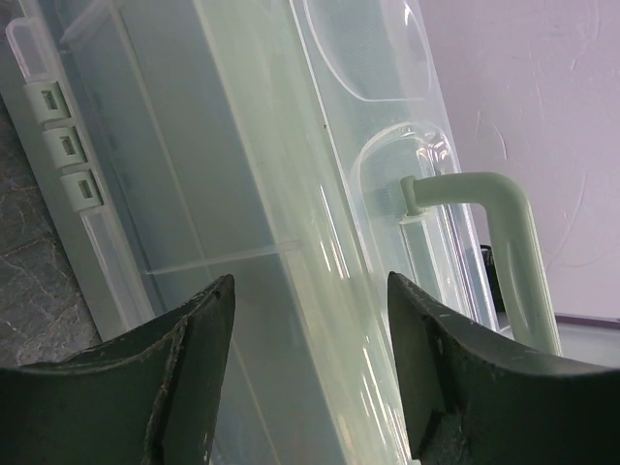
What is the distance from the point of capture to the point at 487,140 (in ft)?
2.280

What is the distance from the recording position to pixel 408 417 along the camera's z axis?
11.5 cm

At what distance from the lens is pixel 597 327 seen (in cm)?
41.4

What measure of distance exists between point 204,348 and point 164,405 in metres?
0.029

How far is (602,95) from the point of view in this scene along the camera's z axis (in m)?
0.587

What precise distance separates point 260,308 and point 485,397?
10.1 cm

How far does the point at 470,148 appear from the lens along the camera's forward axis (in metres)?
0.715

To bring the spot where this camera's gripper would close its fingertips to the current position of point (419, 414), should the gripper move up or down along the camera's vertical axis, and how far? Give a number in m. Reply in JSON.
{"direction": "down", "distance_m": 0.029}

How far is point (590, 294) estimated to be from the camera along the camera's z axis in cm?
71.4

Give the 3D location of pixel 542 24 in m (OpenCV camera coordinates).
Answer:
(0.355, -0.328, 0.589)

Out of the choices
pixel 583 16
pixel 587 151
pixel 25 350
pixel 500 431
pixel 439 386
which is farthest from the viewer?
pixel 587 151

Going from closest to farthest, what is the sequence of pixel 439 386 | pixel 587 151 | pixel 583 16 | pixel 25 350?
pixel 439 386, pixel 25 350, pixel 583 16, pixel 587 151

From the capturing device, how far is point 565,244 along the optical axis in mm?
699

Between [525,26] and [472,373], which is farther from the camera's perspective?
[525,26]

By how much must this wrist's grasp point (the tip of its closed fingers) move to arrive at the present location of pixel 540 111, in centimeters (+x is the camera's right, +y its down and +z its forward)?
(38.2, -22.6, 48.8)

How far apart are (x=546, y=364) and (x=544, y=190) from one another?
73.0 cm

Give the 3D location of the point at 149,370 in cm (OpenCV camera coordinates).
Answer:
(-3.2, 2.6, 7.2)

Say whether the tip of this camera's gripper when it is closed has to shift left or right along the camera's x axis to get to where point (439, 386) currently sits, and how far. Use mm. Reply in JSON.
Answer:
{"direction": "right", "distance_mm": 30}

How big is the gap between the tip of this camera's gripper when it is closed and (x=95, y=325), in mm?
195

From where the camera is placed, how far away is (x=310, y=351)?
0.143 meters

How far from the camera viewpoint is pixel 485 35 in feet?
2.072

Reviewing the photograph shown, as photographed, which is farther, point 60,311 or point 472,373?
point 60,311

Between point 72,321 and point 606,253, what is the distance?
0.803 m

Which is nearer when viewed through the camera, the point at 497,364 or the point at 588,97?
the point at 497,364

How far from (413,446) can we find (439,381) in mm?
36

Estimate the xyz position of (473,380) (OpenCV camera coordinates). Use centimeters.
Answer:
(2.8, 2.6, 6.8)

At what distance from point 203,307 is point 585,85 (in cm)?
71.4
